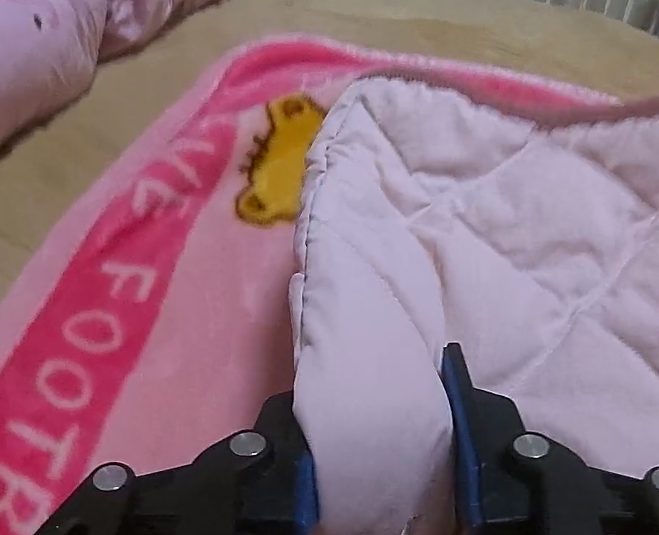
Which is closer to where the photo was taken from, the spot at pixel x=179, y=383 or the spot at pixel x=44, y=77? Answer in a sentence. Looking at the spot at pixel x=179, y=383 and the spot at pixel x=44, y=77, what sits nearer the lens is the spot at pixel x=179, y=383.
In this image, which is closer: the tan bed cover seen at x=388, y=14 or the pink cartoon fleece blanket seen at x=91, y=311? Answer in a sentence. Weighing the tan bed cover seen at x=388, y=14 against the pink cartoon fleece blanket seen at x=91, y=311 for camera distance, the nearer is the pink cartoon fleece blanket.
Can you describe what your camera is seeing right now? My black gripper jaws are around a fold of pale pink quilted fabric, with a pink fleece blanket bearing lettering and a yellow cartoon figure beneath it on a tan surface.
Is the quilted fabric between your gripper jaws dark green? No, it's pale pink.
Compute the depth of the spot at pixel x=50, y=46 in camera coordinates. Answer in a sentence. The spot at pixel x=50, y=46 has a depth from the camera of 0.395 metres.
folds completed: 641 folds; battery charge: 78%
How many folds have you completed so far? 641 folds
